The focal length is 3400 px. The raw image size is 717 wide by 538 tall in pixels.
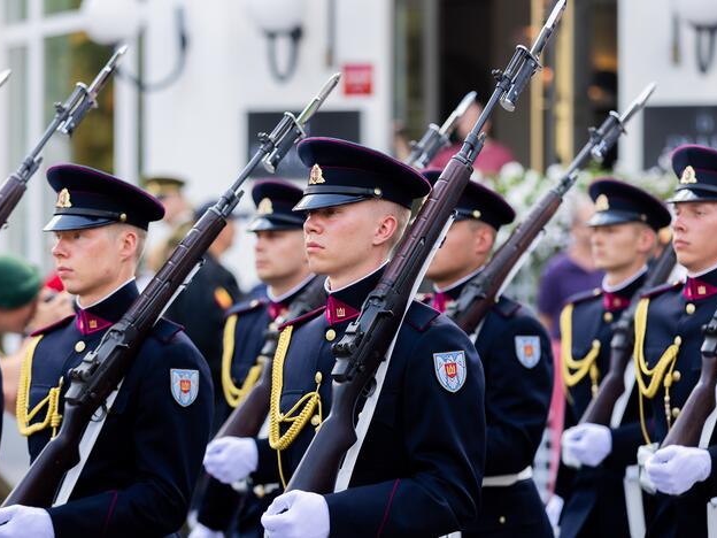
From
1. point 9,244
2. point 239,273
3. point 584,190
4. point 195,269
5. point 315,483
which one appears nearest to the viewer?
point 315,483

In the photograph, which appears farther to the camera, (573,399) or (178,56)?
(178,56)

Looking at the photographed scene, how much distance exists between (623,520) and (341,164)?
161 inches

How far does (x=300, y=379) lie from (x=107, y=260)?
1.18 m

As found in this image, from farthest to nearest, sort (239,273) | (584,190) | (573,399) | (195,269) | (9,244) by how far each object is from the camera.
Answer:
(9,244)
(239,273)
(584,190)
(573,399)
(195,269)

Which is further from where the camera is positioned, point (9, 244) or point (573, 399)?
point (9, 244)

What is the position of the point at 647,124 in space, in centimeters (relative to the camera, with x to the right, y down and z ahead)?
(184, -92, 2171)

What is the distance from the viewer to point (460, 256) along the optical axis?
1249 centimetres

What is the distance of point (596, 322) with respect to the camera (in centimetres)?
1403

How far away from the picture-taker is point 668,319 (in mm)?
11419

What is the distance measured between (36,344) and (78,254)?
0.47 m

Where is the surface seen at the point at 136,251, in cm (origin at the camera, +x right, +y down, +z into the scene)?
(-66, -5, 1015)

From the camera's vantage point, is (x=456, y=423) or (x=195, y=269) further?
(x=195, y=269)

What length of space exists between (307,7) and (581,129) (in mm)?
2886

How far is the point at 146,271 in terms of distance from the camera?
19191 mm

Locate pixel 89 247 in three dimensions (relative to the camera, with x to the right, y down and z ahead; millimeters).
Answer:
(-781, -62, 9851)

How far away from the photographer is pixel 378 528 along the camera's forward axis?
8.06 meters

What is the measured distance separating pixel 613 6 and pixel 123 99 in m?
3.82

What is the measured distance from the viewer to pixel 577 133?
25.1 metres

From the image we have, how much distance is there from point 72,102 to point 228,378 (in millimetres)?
2923

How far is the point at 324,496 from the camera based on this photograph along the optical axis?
26.4ft

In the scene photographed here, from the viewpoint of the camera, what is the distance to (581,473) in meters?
13.0

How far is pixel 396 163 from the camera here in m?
8.71
